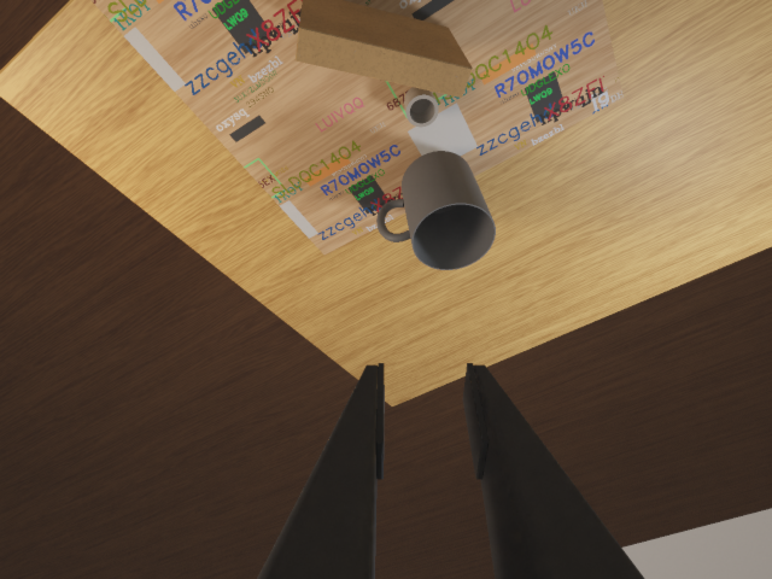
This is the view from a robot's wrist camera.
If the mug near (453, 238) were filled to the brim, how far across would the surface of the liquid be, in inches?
3.5

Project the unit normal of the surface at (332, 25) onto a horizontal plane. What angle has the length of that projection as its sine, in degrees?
90

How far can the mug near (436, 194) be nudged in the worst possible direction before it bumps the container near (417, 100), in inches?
1.9

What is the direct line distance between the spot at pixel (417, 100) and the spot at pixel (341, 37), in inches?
6.4

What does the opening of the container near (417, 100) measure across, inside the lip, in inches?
1.0

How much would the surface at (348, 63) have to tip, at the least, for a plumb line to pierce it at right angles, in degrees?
0

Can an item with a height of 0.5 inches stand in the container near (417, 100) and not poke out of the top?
Yes.

